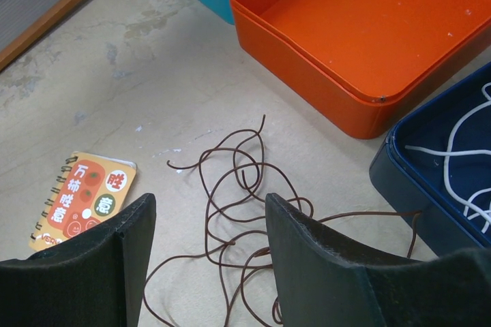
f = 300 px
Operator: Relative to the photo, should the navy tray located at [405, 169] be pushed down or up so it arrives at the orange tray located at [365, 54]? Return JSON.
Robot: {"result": "up"}
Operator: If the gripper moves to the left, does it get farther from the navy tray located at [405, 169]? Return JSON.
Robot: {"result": true}
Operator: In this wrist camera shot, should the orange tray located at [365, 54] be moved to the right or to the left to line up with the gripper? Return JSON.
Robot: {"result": "left"}
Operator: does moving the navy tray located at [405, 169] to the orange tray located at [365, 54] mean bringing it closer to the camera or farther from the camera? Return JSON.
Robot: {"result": "farther"}
